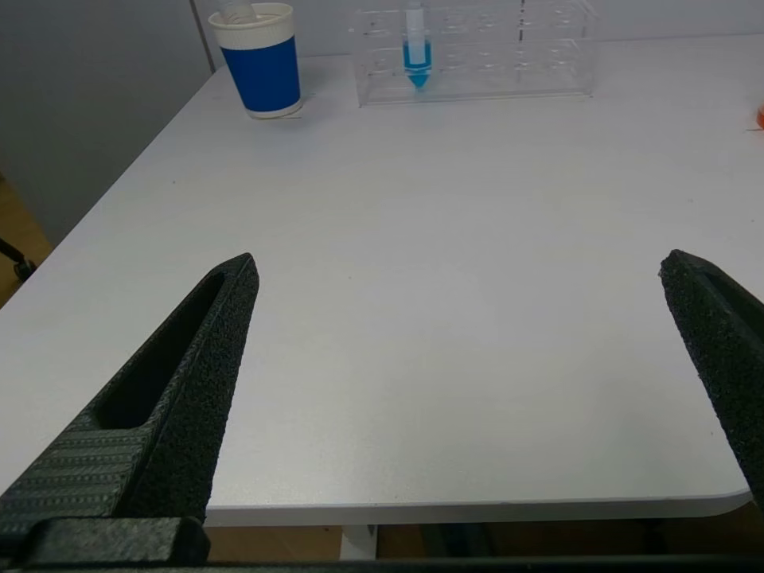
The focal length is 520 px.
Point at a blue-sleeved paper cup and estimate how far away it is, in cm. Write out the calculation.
Position in the image: (259, 42)
Endpoints: (230, 69), (296, 52)
Size in the image = √((296 − 230)² + (69 − 52)²) = 68 px
Actual size ≈ 6.5 cm
Depth = focal length × actual size / size in the image = 520 × 6.5 / 68 = 49.7 cm
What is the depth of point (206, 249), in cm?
35.7
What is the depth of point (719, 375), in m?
0.10
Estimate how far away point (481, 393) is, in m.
0.26
